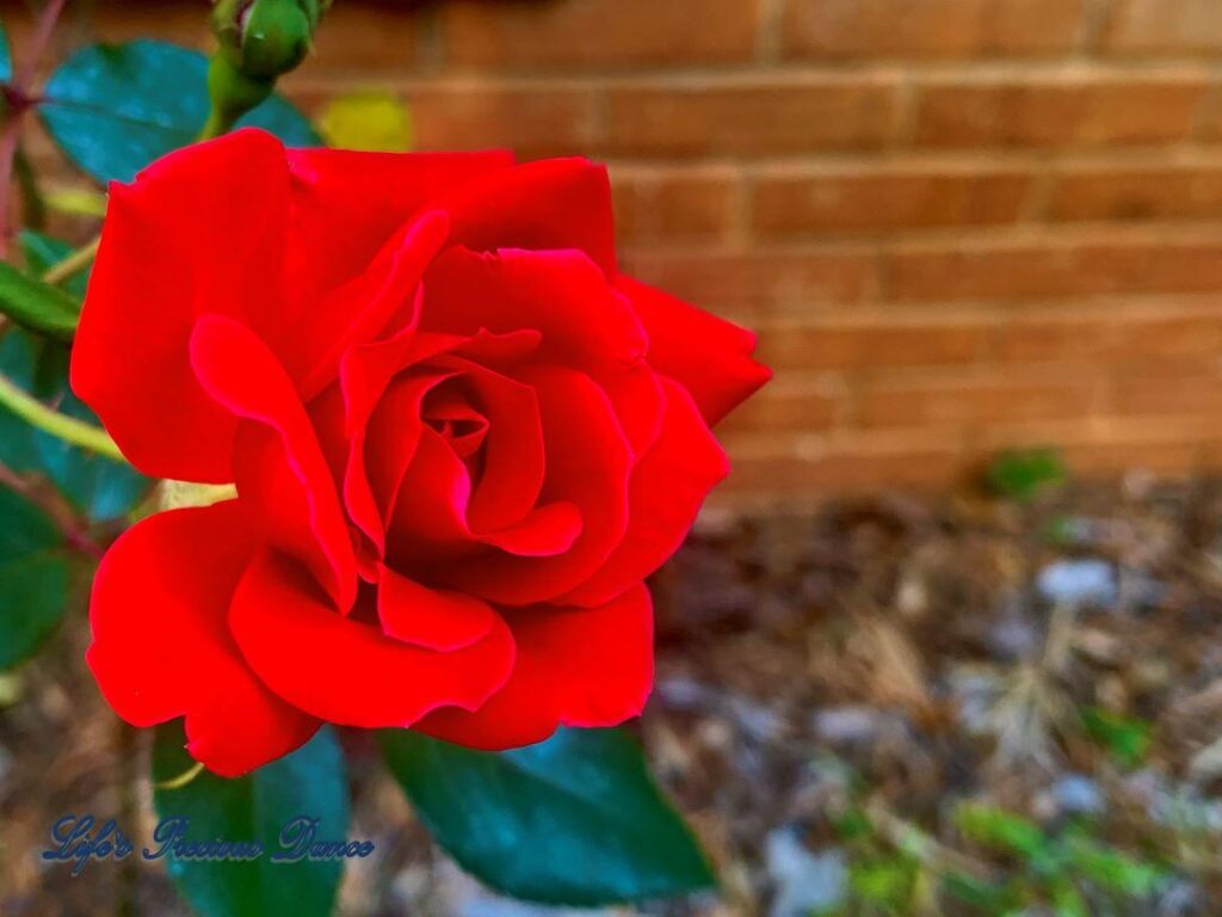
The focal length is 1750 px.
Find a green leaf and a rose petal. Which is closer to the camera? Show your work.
Green leaf: pixel (551, 817), depth ~ 29.0 cm
Rose petal: pixel (174, 283), depth ~ 20.1 cm
Comparison: 20.1 < 29.0
Answer: rose petal
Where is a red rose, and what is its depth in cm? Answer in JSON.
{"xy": [390, 444], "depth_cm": 20.4}
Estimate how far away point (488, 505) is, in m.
0.212
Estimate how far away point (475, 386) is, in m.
0.212
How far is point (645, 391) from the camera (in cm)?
21.0
